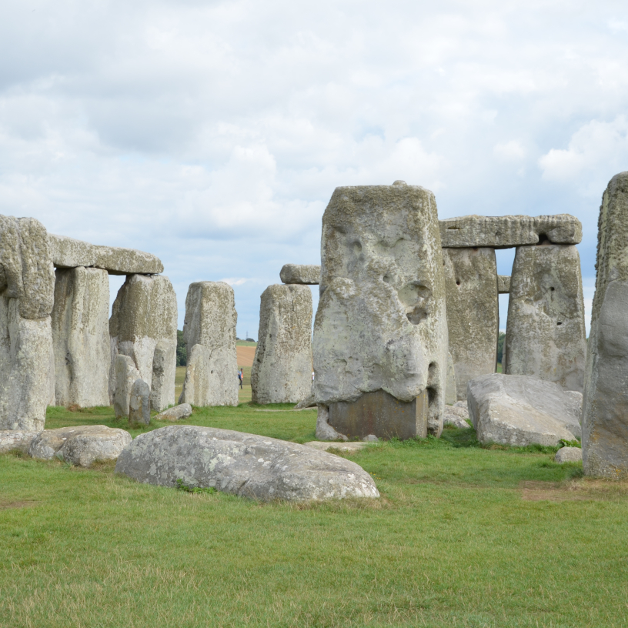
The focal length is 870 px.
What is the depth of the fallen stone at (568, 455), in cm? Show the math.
Edges: (554, 455), (582, 453)
Actual span: about 31.0 cm
Apparent span = sqrt((582 - 554)^2 + (455 - 453)^2) = 28 px
Distance = focal length * actual span / apparent span = 870 * 31.0 / 28 = 963.2 cm
